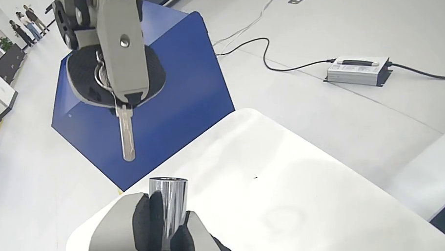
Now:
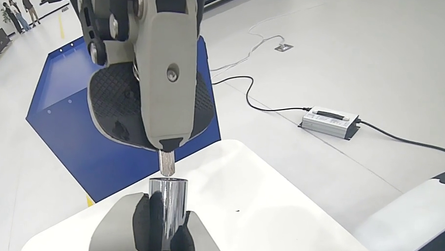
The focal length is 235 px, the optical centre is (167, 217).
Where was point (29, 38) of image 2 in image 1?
[41, 48]
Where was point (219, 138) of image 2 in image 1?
[233, 109]
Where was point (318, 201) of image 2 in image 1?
[354, 158]
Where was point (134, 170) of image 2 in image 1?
[153, 158]
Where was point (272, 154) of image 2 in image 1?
[298, 116]
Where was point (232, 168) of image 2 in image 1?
[246, 137]
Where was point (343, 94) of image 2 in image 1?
[370, 37]
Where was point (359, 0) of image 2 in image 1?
out of view
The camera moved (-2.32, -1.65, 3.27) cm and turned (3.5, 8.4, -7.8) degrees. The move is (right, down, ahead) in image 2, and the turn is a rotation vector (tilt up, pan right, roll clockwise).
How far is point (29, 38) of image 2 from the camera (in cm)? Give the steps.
In image 1: (41, 48)
Lens distortion: too large to triangulate
Estimated depth ≈ 556.1 cm
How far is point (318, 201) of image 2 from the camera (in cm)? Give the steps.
In image 1: (354, 158)
Lens distortion: too large to triangulate
Estimated depth ≈ 107.7 cm
